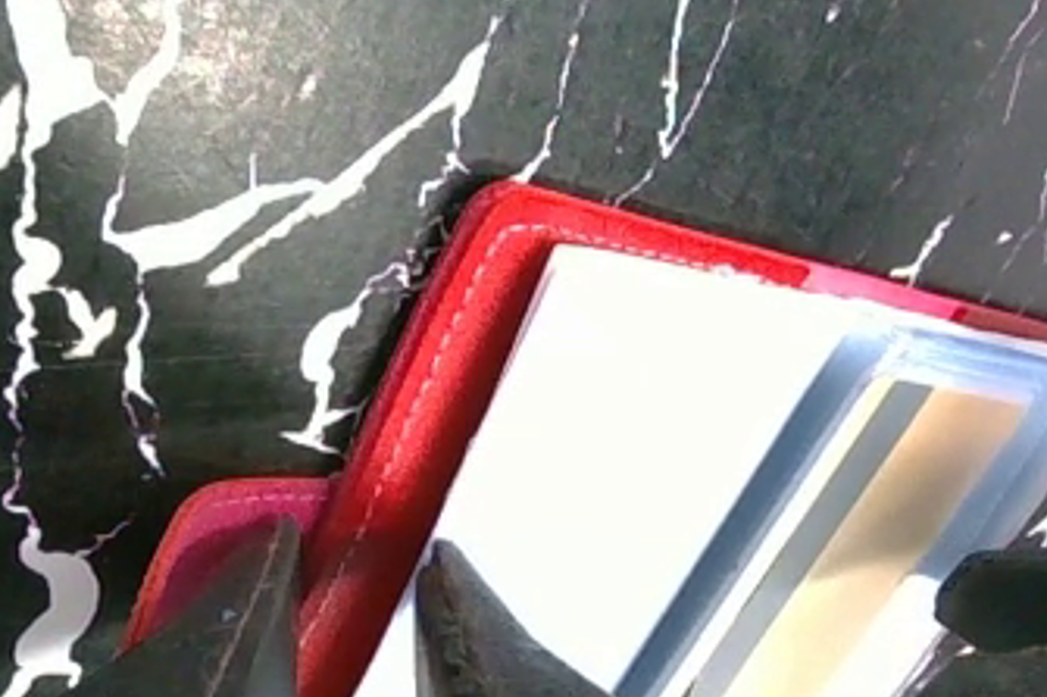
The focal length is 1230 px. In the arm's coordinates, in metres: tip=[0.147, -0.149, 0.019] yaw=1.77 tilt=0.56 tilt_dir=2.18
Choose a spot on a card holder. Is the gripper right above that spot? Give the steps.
Card holder: at (439, 342)
Where the gripper would land: (349, 546)
Gap right in the picture ≈ 0.012 m
Gap up in the picture ≈ 0.026 m
Picture right, in the arm's axes = (cos(yaw), sin(yaw)) = (cos(1.77), sin(1.77)) = (-0.198, 0.980)
Picture up, in the arm's axes = (-sin(yaw), cos(yaw)) = (-0.980, -0.198)
Move = gap right · picture right + gap up · picture up = 0.012 · (-0.198, 0.980) + 0.026 · (-0.980, -0.198) = (-0.028, 0.007) m
Target = tip + move = (0.147, -0.149) + (-0.028, 0.007) = (0.119, -0.142) m
Distance to move = √((-0.028)² + 0.007²) = 0.029 m
Lined up (within 0.02 m)? 0.029 ≥ 0.02, so no
